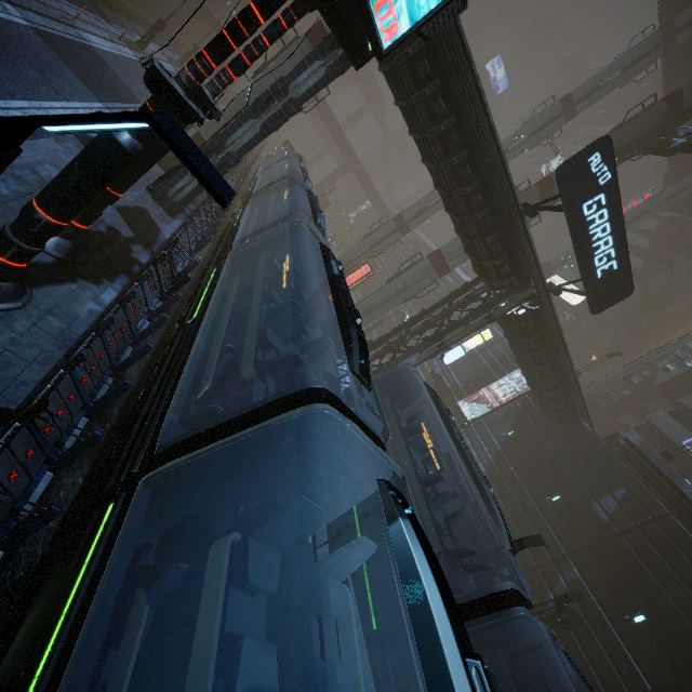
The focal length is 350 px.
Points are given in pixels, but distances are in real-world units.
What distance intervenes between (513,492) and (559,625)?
25.8 ft

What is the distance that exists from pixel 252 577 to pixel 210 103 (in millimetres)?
8260

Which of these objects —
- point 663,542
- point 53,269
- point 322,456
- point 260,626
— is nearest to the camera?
point 260,626

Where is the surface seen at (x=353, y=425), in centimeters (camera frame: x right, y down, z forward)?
(9, 106, 461)

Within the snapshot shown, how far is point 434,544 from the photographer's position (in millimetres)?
8711

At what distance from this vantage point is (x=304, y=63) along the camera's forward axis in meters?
12.0

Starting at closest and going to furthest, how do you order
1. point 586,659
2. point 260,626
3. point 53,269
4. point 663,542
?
point 260,626, point 53,269, point 586,659, point 663,542

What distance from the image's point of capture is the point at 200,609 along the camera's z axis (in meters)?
3.01

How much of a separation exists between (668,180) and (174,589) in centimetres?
6329

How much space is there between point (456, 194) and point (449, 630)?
15.7 m

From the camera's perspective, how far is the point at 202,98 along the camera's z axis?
7031mm

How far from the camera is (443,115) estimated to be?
1305 centimetres

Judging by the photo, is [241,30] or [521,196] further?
[521,196]

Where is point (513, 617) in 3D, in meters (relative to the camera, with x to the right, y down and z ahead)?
(3.46, 5.63, 7.16)

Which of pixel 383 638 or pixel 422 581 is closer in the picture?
pixel 422 581

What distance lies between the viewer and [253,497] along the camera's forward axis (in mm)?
5000

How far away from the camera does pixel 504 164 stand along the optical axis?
1368 centimetres

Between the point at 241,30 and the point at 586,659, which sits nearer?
the point at 241,30

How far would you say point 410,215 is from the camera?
3559cm

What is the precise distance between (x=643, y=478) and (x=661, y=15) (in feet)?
146

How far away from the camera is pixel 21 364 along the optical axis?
6.09m

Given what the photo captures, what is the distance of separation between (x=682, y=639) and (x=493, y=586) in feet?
57.7

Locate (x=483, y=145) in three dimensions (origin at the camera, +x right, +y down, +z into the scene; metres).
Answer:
(5.46, -7.94, 13.70)
